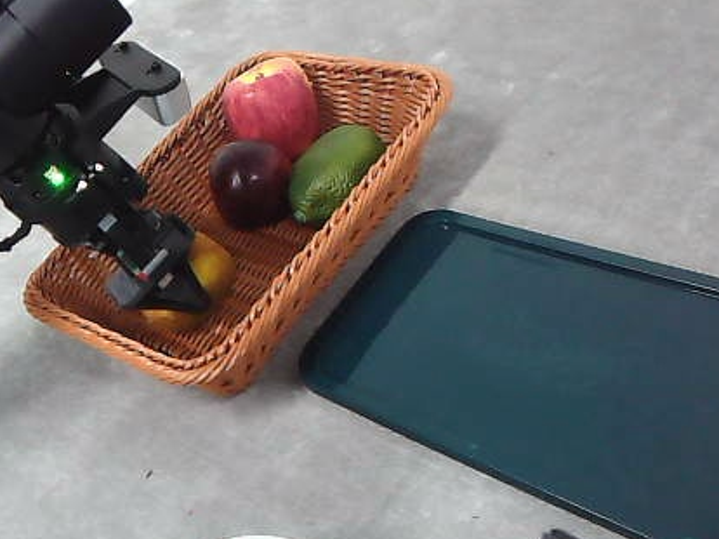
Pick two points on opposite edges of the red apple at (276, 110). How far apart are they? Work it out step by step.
Actual span ≈ 6.5 cm
Edge pixels: (233, 135), (312, 91)
Apparent span = √((312 − 233)² + (135 − 91)²) = 90 px
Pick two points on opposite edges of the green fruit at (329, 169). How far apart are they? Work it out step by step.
Actual span ≈ 7.4 cm
Edge pixels: (293, 211), (367, 128)
Apparent span = √((367 − 293)² + (211 − 128)²) = 111 px
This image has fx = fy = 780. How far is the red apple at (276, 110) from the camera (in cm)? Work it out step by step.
Distance from the camera = focal length × actual span / apparent span = 780 × 6.5 / 90 = 56.3 cm
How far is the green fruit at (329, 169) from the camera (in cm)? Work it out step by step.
Distance from the camera = focal length × actual span / apparent span = 780 × 7.4 / 111 = 52.0 cm
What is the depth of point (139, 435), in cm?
50.6
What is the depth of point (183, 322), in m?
0.523
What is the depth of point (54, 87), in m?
0.394
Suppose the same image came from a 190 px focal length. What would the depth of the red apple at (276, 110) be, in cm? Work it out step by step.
Distance from the camera = focal length × actual span / apparent span = 190 × 6.5 / 90 = 13.7 cm
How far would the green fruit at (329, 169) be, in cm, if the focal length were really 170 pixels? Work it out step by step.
Distance from the camera = focal length × actual span / apparent span = 170 × 7.4 / 111 = 11.3 cm
